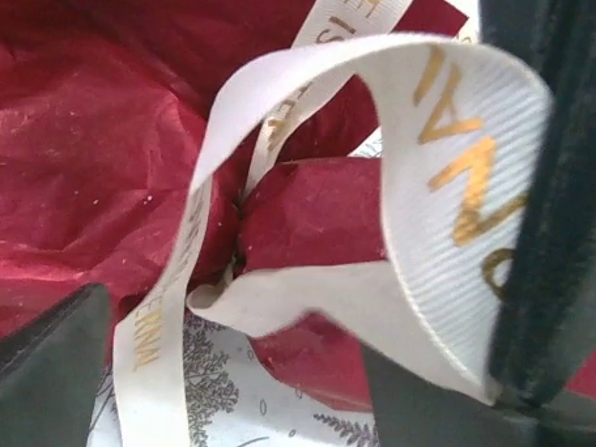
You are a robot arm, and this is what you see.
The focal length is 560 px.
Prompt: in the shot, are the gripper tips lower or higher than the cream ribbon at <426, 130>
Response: lower

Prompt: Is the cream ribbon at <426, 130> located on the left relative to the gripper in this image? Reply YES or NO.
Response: NO

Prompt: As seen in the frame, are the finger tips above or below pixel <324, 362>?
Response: above

